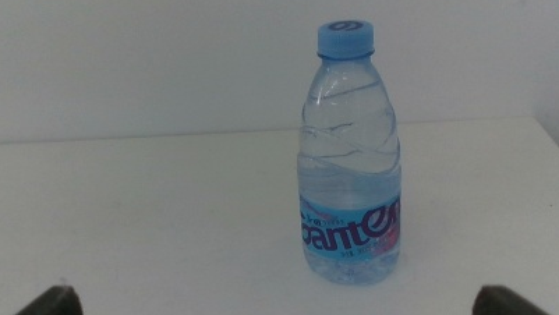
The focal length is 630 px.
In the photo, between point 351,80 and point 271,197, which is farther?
point 271,197

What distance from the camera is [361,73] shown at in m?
0.356

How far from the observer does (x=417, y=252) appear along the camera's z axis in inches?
17.10

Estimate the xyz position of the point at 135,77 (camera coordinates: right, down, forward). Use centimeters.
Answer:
(-14.2, -7.9, 61.4)

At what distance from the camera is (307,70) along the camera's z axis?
611mm

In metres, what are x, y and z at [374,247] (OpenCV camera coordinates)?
(0.057, 0.054, 0.386)

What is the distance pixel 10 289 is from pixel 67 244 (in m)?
0.058

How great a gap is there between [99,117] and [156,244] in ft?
0.734

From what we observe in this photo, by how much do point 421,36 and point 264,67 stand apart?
148 millimetres

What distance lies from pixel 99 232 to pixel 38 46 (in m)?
0.226

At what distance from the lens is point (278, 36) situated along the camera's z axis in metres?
0.597

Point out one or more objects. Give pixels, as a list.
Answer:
- blue-capped water bottle (350,159)

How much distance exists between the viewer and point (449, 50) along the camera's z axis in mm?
603

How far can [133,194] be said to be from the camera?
1.750ft

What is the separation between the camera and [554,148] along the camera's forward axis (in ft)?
1.872

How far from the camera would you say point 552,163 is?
1.783 feet

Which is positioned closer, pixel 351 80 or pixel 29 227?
pixel 351 80
